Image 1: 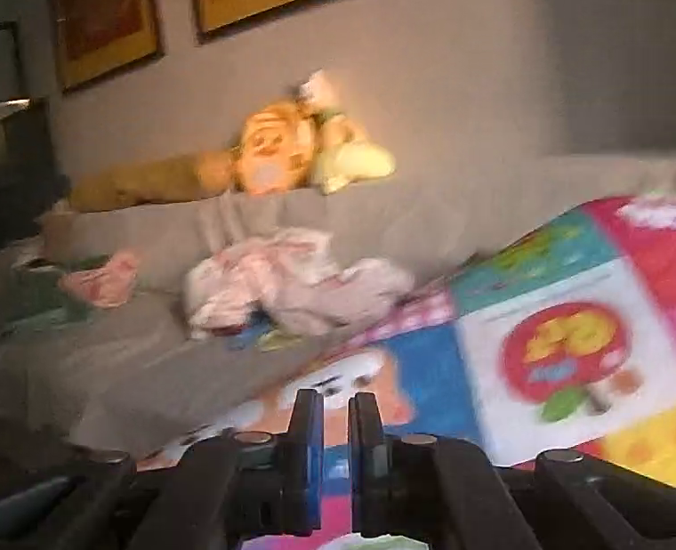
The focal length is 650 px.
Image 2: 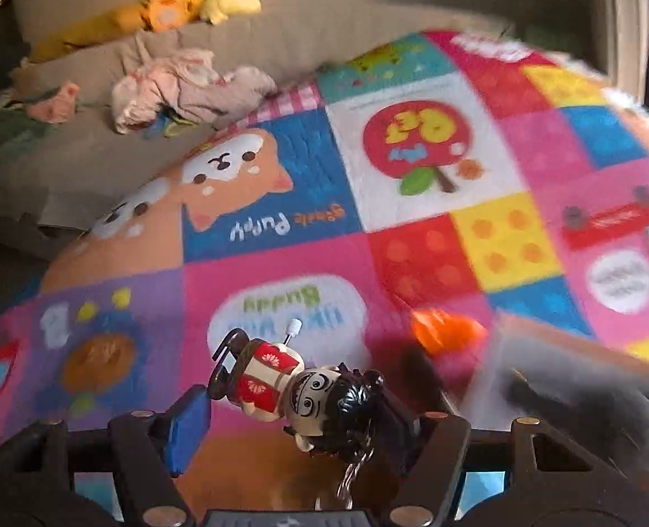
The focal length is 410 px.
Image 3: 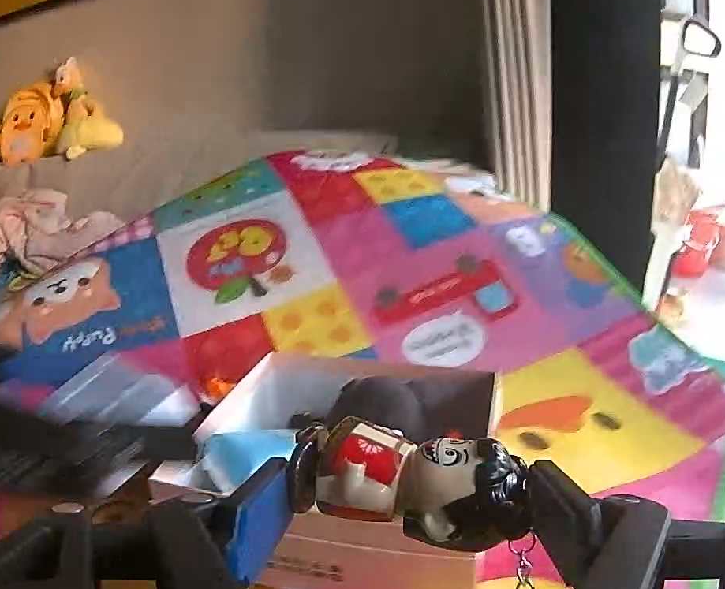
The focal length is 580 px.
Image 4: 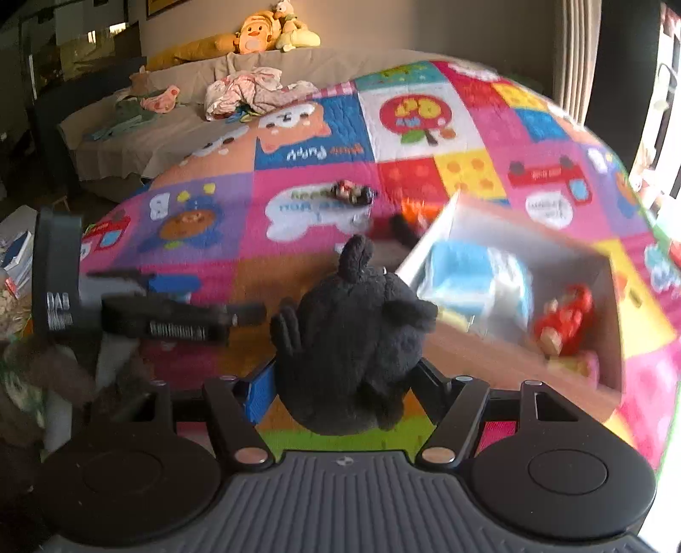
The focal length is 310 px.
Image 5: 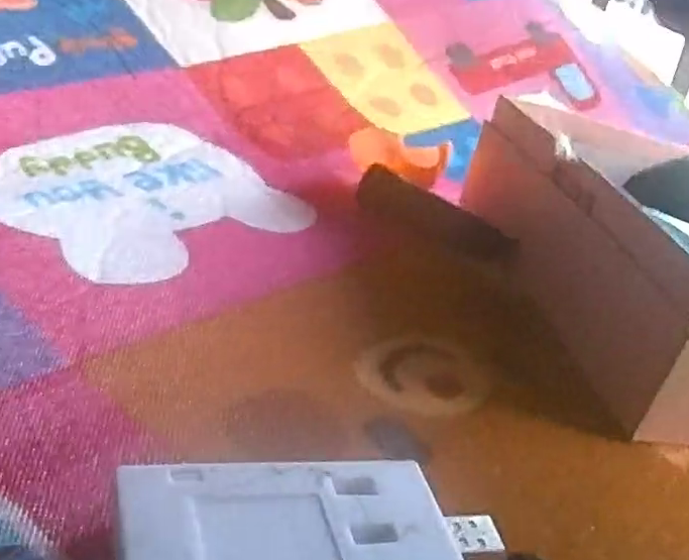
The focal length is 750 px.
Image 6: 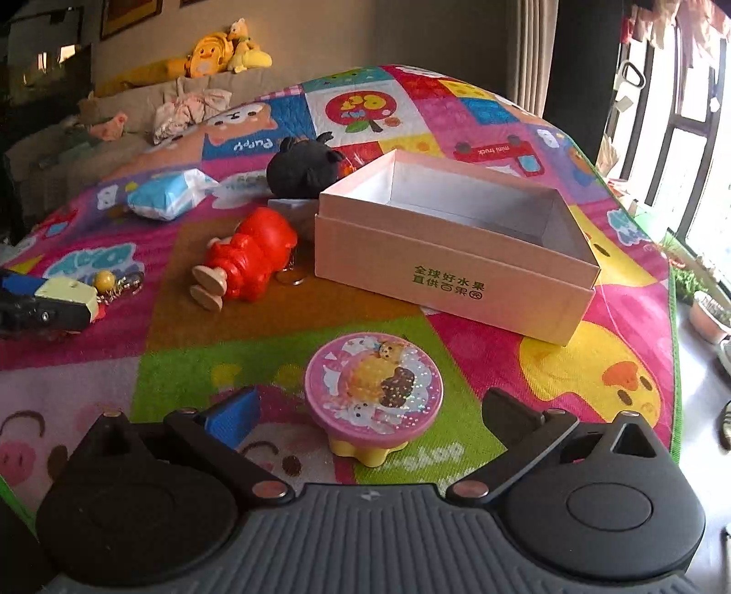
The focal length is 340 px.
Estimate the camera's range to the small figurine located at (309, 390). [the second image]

About 0.12 m.

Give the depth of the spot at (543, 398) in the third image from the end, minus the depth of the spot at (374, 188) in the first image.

-1.46 m.

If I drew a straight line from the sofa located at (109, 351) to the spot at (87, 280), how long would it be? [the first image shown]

About 0.52 m.

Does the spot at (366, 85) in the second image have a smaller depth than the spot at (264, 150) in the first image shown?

Yes.

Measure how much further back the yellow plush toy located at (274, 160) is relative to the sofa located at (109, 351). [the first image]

About 0.33 m.

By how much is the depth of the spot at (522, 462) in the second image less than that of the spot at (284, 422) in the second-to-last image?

0.15 m.

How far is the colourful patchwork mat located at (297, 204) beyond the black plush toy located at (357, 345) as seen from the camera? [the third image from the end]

About 0.31 m.

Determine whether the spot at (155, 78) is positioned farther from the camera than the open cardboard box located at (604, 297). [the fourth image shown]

Yes.

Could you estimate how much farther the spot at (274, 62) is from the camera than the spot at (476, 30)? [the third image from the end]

About 0.25 m.

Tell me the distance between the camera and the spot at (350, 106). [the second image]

About 0.52 m.

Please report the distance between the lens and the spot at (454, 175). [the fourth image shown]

About 0.45 m.

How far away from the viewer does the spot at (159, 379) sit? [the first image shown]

About 1.29 m.

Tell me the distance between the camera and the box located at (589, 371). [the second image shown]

About 0.25 m.

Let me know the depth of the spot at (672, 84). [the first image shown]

About 1.26 m.

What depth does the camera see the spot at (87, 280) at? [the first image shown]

About 1.89 m.

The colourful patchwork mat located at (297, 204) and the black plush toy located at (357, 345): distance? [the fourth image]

About 0.35 m.

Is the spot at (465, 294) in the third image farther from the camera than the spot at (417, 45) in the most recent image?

No.

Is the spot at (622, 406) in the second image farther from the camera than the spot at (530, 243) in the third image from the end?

No.

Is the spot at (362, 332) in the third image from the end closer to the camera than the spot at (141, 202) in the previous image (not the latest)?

Yes.

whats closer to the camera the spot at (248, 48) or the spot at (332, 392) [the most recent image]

The spot at (332, 392).

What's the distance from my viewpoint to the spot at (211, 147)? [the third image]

About 1.44 m.

